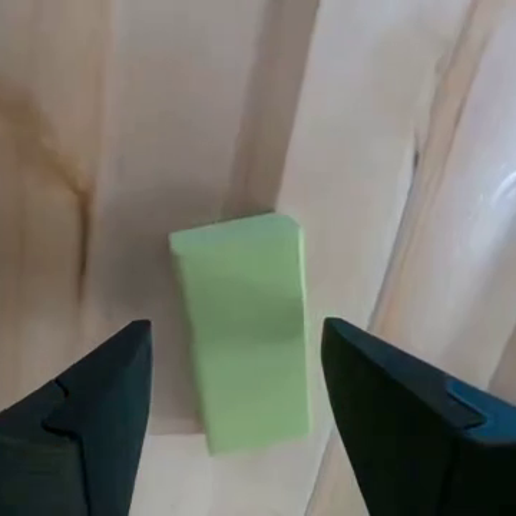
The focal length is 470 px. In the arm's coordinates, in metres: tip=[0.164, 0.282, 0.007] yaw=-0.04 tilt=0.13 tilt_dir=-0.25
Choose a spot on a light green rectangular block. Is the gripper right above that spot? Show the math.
Light green rectangular block: at (241, 344)
Going straight down, the gripper lands at: (237, 319)
Offset right in the image ~ 0.001 m
Offset up in the image ~ -0.008 m
Image right, in the arm's axes = (cos(yaw), sin(yaw)) = (cos(-0.04), sin(-0.04)) = (0.999, -0.040)
Image up, in the arm's axes = (-sin(yaw), cos(yaw)) = (0.040, 0.999)
Move = offset right * image right + offset up * image up = 0.001 * (0.999, -0.040) + (-0.008) * (0.040, 0.999) = (0.001, -0.008) m
New position = tip + move = (0.164, 0.282) + (0.001, -0.008) = (0.165, 0.274) m
Length of the move = sqrt(0.001**2 + (-0.008)**2) = 0.008 m
Lined up (within 0.02 m)? 0.008 < 0.02, so yes
